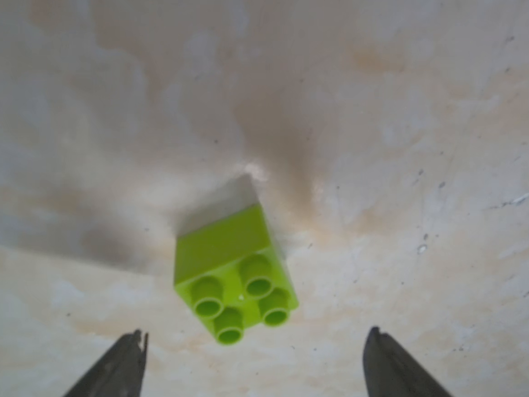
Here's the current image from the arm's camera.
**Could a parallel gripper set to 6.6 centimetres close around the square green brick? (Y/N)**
Y

